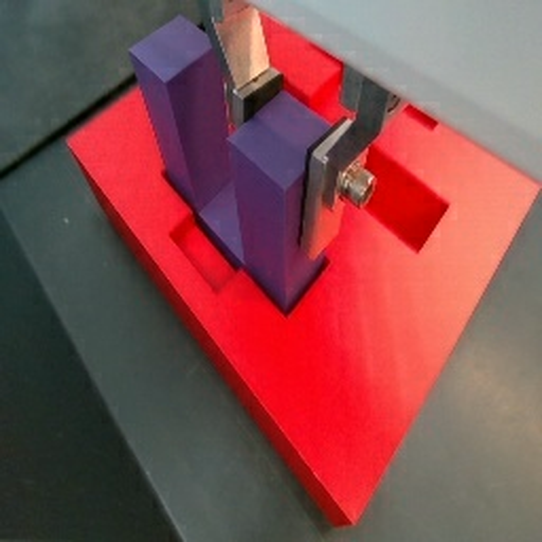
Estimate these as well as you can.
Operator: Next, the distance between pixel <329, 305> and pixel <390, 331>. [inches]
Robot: Somewhere around 1.2 in.
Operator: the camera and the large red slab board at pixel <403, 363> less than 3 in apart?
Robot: no
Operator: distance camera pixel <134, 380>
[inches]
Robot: Depth: 8.0 in.
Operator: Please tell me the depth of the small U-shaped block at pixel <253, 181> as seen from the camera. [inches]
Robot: I'd estimate 4.9 in.
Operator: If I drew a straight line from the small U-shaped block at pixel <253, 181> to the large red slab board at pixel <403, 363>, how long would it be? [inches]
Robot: Straight line: 3.6 in.
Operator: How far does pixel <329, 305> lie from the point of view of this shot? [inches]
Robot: The depth is 6.4 in.
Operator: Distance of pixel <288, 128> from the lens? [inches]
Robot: 4.9 in.
